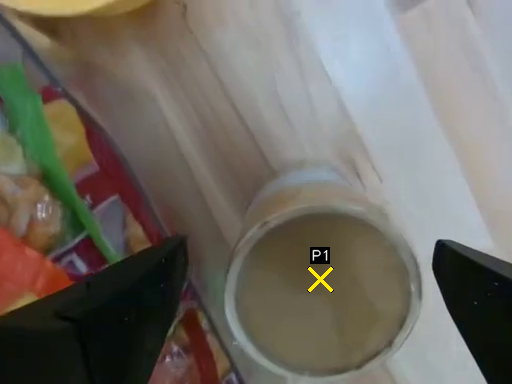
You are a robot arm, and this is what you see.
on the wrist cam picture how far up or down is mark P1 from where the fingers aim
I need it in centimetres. 0.4 centimeters down.
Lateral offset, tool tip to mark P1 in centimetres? 0.1 centimeters to the right to line up with mark P1.
